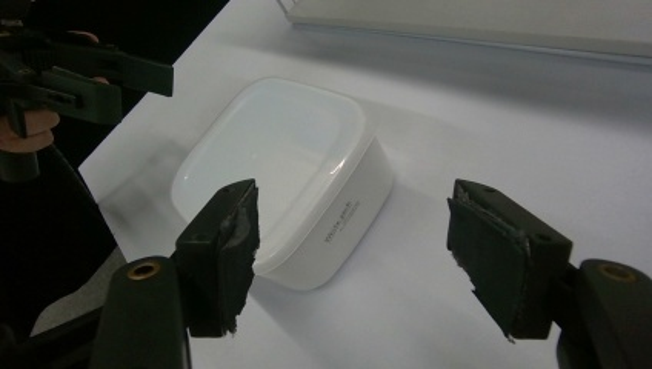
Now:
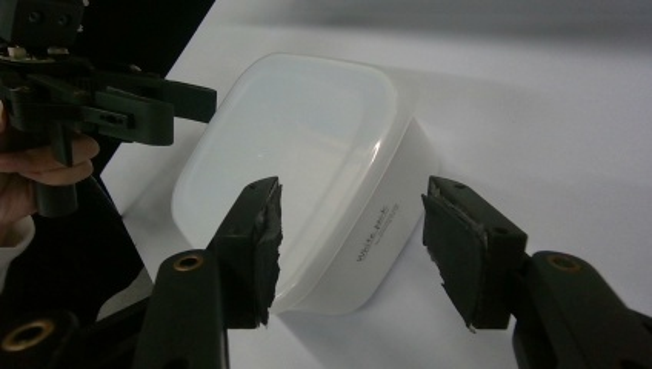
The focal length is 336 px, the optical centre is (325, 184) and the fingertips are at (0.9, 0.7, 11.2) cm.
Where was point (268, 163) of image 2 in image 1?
[257, 165]
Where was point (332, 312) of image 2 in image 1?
[299, 288]
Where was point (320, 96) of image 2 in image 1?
[305, 117]
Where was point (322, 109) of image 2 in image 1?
[305, 128]
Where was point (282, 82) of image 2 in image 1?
[276, 101]
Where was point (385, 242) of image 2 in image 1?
[348, 229]
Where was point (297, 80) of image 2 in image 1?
[289, 102]
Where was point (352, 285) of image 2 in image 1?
[318, 263]
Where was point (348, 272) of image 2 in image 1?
[316, 250]
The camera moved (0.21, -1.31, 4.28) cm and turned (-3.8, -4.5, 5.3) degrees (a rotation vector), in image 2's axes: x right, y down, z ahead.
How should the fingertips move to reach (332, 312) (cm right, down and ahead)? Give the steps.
Same point in image 1: (299, 288)
Lens distortion: small
With the camera's turn undone = (299, 288) rotated by (3.8, 4.5, -5.3) degrees = (334, 265)
Shift in y = 265 − 312 = -47 px
Pixels from centre = 265 − 184 = 81 px
Depth = (focal length × move down − pixels from centre × move ahead) / shift = (336 × (-1.31) − 81 × 4.28) / (-47) = (-440.16 − 346.68) / (-47) = -786.84 / (-47) = 16.7 cm
Right of the camera = (x − centre x) × depth / focal length = (332 − 325) × 16.7 / 336 = 0.3 cm
Down from the camera = (y − centre y) × depth / focal length = (312 − 184) × 16.7 / 336 = 6.4 cm
Offset = (right, down, depth) − fingertips = (0.3, 6.4, 16.7) − (0.9, 0.7, 11.2) = (-0.6, 5.7, 5.5) cm
Would closing now pinch that exact spot? no
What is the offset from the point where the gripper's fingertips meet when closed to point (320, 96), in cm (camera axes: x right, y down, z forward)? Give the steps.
Same point in image 1: (305, 117)
Lens distortion: small
With the camera's turn undone = (305, 117) rotated by (3.8, 4.5, -5.3) degrees = (324, 95)
Shift in x = 324 − 320 = 4 px, too small to triangulate
Depth ≈ 15.1 cm
Right of the camera = (x − centre x) × depth / focal length = (320 − 325) × 15.1 / 336 = -0.2 cm
Down from the camera = (y − centre y) × depth / focal length = (96 − 184) × 15.1 / 336 = -4.0 cm
Offset = (right, down, depth) − fingertips = (-0.2, -4.0, 15.1) − (0.9, 0.7, 11.2) = (-1.1, -4.7, 3.9) cm
Would closing now pinch that exact spot? no
